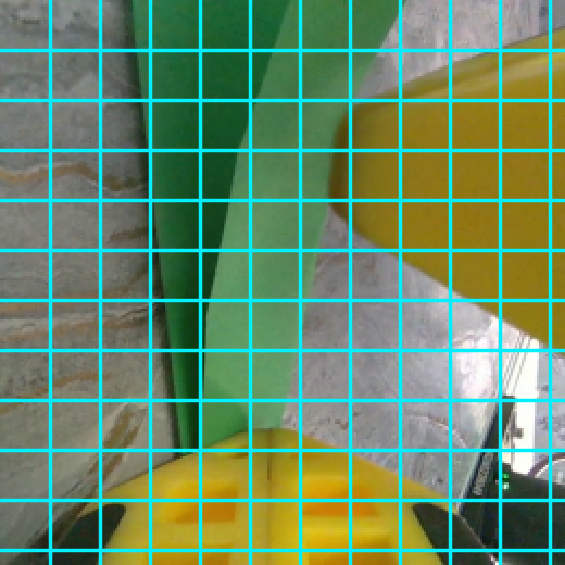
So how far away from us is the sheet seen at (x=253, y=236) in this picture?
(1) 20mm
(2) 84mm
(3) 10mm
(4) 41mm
(2) 84mm
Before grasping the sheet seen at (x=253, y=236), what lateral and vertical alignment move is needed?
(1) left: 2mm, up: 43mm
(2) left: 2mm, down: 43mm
(1) left: 2mm, up: 43mm
